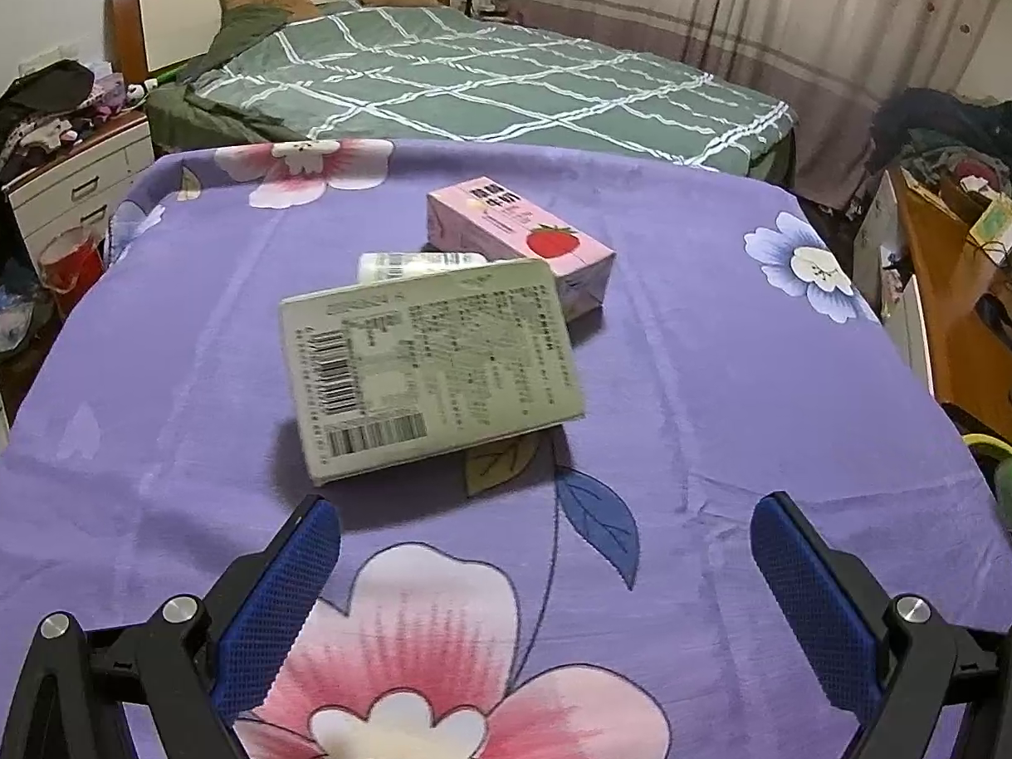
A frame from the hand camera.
(1) Is the grey-white carton at column 432, row 368 too wide for a parallel gripper with a 20 cm stroke? (Y/N)
Solution: N
(2) Judging by depth from the camera, is the grey-white carton at column 432, row 368 closer or farther than the purple flowered cloth at column 711, row 355?
Solution: closer
(3) When the purple flowered cloth at column 711, row 355 is moved to the grey-white carton at column 432, row 368, does it go right or left in the photo?
Solution: left
(4) in this photo, which way does the purple flowered cloth at column 711, row 355 have to slide to end up at the pink strawberry carton at column 524, row 239: right or left?
Solution: left
(5) Answer down or up: on screen, which way is the purple flowered cloth at column 711, row 355 from the pink strawberry carton at column 524, row 239?
Solution: down
(6) If the grey-white carton at column 432, row 368 were slid to the pink strawberry carton at column 524, row 239, which way would it move in the image, down or up?
Solution: up
